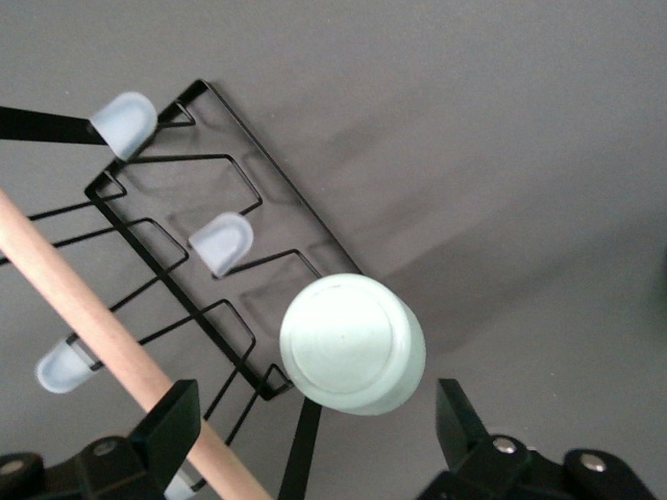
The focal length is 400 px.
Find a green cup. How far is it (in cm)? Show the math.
Position in the image: (352, 344)
Edge pixels: (286, 311), (420, 379)
Size in the image = sqrt((420 - 286)^2 + (379 - 311)^2) = 150 px
True size: about 6.6 cm
Distance from the camera = focal length * true size / size in the image = 400 * 6.6 / 150 = 17.6 cm
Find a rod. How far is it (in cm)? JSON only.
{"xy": [94, 313], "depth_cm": 15.2}
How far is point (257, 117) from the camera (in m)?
0.304
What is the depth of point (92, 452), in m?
0.105
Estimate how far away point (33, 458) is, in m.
0.104
